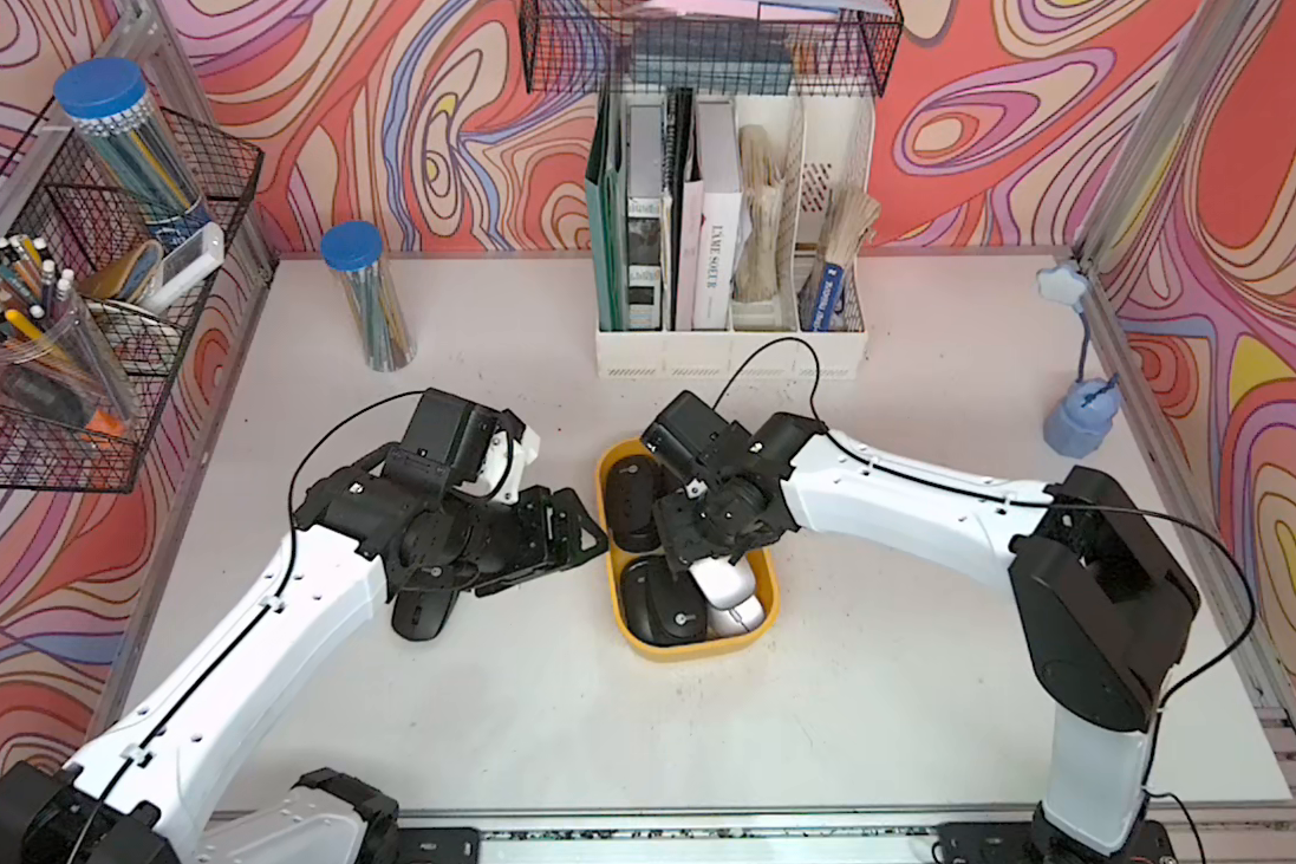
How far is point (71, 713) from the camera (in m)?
0.848
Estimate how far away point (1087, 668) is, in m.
0.483
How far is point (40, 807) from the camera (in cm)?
39.9
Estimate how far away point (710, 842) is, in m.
0.782
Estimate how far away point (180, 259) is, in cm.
77.1
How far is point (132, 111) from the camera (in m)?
0.719
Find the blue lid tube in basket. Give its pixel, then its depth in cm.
(108, 102), 70.6 cm
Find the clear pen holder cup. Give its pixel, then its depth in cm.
(8, 300), 61.2 cm
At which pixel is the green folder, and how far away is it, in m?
(607, 186), 0.883 m
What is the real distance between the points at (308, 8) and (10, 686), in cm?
73.9
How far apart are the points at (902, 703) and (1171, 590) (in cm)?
41.1
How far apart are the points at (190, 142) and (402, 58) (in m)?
0.280
